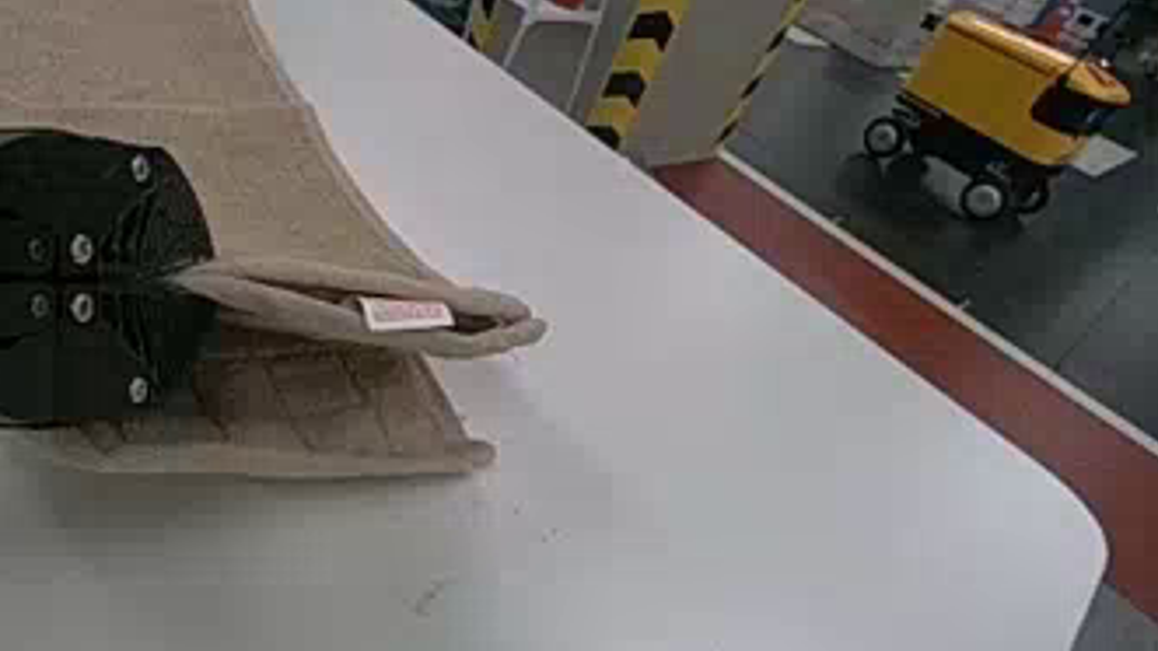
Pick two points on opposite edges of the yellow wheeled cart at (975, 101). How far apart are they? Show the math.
Real size ≈ 77.2 cm
Edge pixels: (917, 60), (1066, 165)
Apparent size = √((1066 - 917)² + (165 - 60)²) = 182 px
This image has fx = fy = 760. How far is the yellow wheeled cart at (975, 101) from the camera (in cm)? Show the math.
Distance = focal length × real size / apparent size = 760 × 77.2 / 182 = 322.4 cm
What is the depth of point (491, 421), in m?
0.29
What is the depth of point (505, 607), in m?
0.23
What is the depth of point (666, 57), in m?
2.36
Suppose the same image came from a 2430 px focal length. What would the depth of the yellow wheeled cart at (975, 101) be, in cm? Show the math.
Distance = focal length × real size / apparent size = 2430 × 77.2 / 182 = 1030.7 cm
